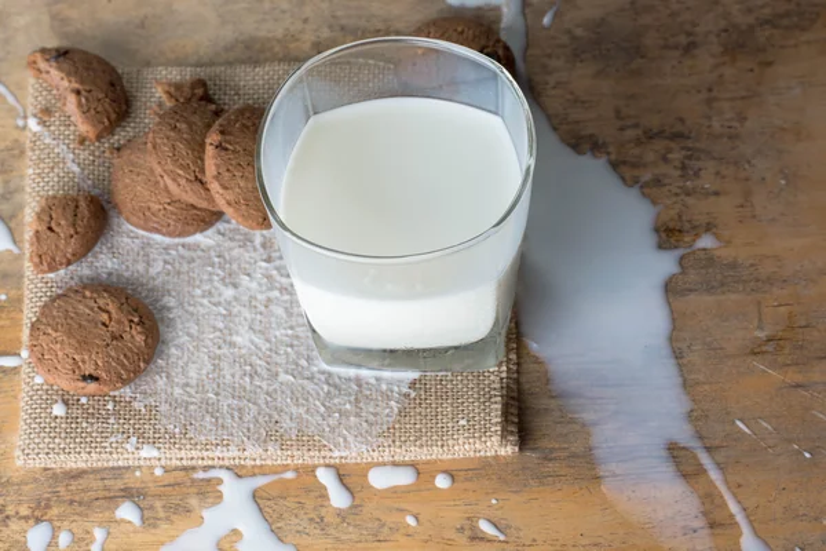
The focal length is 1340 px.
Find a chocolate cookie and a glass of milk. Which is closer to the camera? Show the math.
Chocolate cookie: pixel (92, 339), depth ~ 48.7 cm
Glass of milk: pixel (399, 200), depth ~ 41.7 cm
Depths: 41.7 < 48.7
Answer: glass of milk
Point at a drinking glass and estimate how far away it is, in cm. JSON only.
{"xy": [402, 285], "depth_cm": 40.2}
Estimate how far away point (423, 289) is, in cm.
40.6
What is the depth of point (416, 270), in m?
0.40
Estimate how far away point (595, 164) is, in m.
0.52
